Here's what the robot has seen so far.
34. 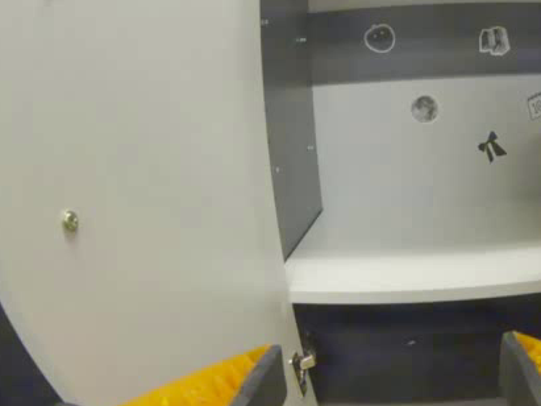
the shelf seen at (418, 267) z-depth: 39 centimetres
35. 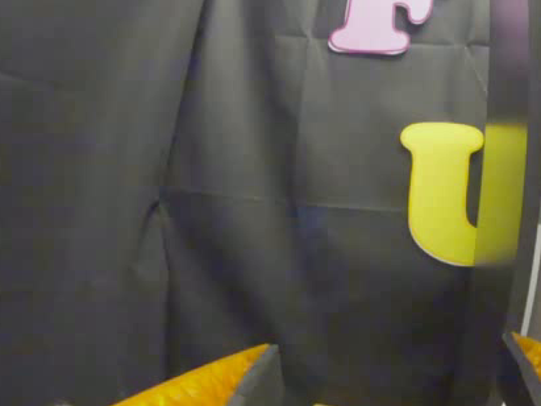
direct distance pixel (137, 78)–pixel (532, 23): 81 centimetres
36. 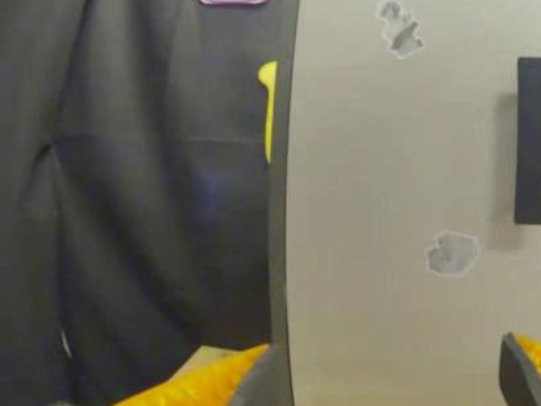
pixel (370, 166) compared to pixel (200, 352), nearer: pixel (370, 166)
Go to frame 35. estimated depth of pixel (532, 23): 30 centimetres
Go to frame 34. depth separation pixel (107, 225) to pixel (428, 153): 36 centimetres
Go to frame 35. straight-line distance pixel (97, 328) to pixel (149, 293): 17 centimetres
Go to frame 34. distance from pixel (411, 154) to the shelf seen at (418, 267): 22 centimetres
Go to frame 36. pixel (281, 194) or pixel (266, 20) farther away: pixel (266, 20)
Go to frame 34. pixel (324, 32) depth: 53 centimetres
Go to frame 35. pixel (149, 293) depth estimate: 93 centimetres
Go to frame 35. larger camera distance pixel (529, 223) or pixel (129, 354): pixel (129, 354)
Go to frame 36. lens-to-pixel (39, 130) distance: 95 centimetres
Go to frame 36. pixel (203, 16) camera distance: 101 centimetres
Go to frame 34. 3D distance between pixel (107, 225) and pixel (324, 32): 47 centimetres
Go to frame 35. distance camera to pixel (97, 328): 80 centimetres
